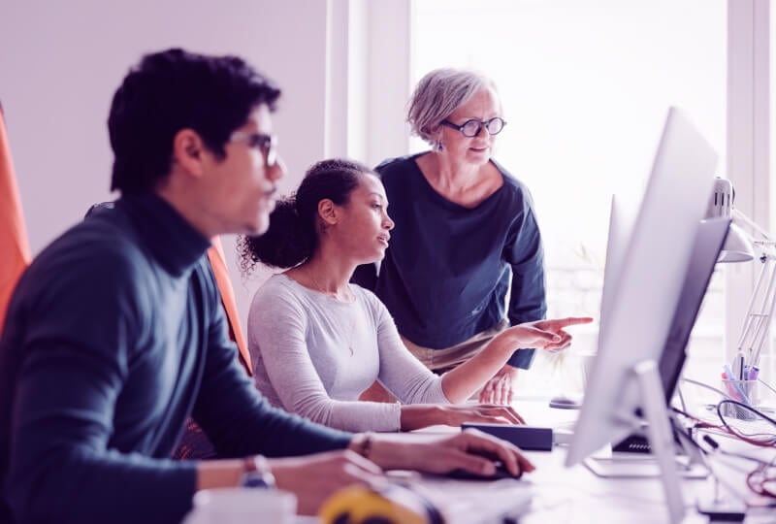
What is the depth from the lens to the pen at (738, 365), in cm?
199.3
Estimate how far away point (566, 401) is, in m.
2.068
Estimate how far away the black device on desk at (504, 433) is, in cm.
143.3
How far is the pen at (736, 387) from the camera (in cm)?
198.2
